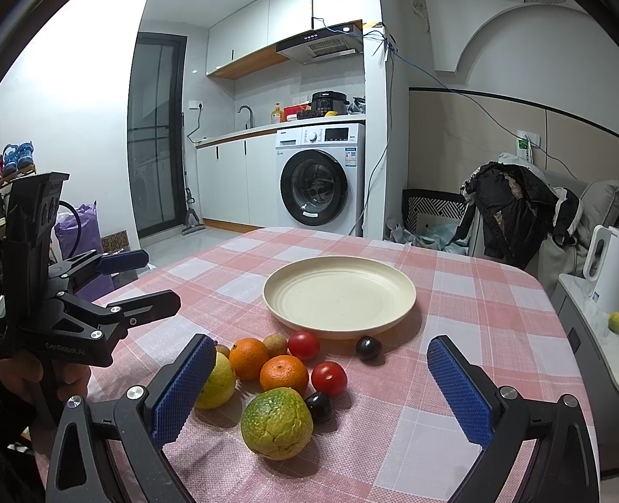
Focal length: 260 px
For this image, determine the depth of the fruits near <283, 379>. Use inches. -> 6.8 in
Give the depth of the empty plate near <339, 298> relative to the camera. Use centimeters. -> 32.8 cm
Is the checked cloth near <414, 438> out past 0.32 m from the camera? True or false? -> false
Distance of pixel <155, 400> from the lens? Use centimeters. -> 5.6 cm
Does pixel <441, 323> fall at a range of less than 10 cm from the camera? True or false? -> false
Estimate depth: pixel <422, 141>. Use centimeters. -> 184.4 cm
